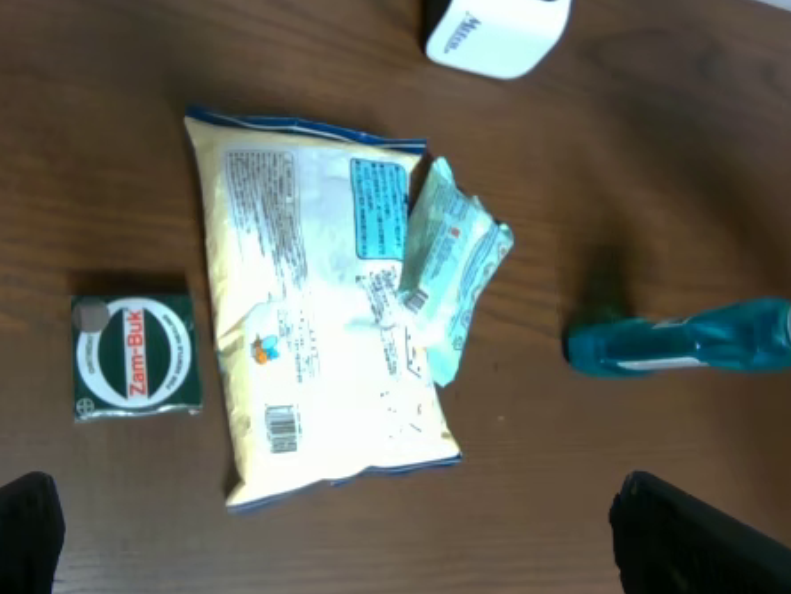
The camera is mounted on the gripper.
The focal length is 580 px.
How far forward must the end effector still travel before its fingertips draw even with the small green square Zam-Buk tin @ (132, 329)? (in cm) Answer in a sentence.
The small green square Zam-Buk tin is 18.6 cm ahead.

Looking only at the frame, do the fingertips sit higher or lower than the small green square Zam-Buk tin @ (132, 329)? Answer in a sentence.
In the frame, the fingertips appear lower than the small green square Zam-Buk tin @ (132, 329).

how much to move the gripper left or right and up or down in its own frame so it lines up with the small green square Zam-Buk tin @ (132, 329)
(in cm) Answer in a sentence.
Aligning the claw with the small green square Zam-Buk tin @ (132, 329) in gripper coordinates takes 10.1 cm to the left and 6.9 cm down.

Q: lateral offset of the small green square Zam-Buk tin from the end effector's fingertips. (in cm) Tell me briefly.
Looks like 10.1 cm to the left.

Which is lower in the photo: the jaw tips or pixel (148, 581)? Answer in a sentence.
In the photo, pixel (148, 581) appears lower than the jaw tips.

